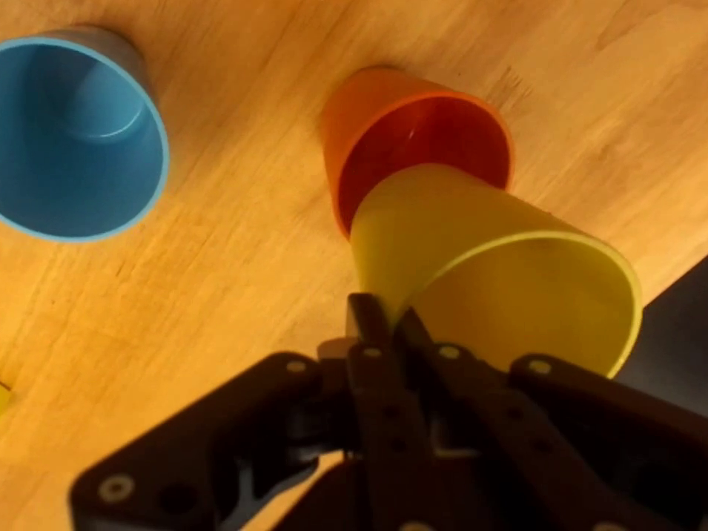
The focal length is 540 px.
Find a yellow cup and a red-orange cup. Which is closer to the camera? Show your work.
Yellow cup: at (517, 287), depth: about 20.2 cm
Red-orange cup: at (402, 124), depth: about 28.8 cm
Depths: 20.2 < 28.8
Closer to the camera: yellow cup
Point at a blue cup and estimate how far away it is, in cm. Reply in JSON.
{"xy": [55, 144], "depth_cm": 26.1}
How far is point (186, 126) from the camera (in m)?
0.28
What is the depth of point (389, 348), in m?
0.13
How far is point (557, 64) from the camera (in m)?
0.29
